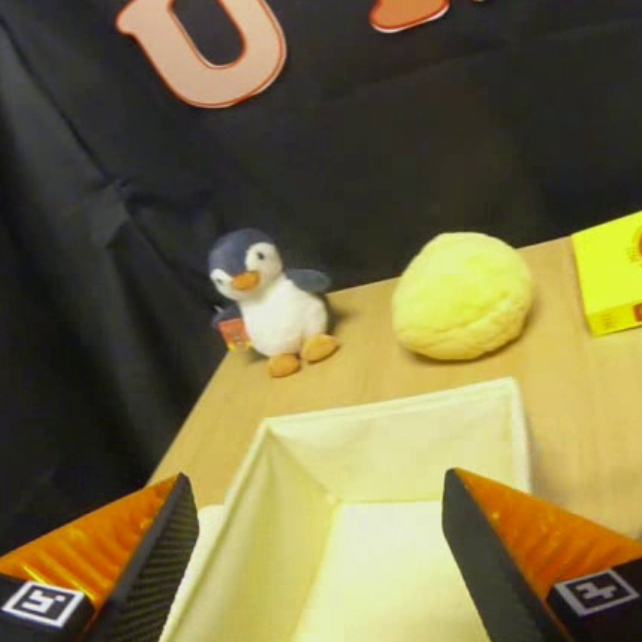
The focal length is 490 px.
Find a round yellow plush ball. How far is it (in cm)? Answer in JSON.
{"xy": [466, 289], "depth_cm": 50.0}
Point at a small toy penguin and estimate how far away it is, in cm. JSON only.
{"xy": [273, 294], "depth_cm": 68.0}
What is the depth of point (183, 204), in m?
0.993
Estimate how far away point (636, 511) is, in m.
0.282
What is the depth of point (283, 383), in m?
0.690
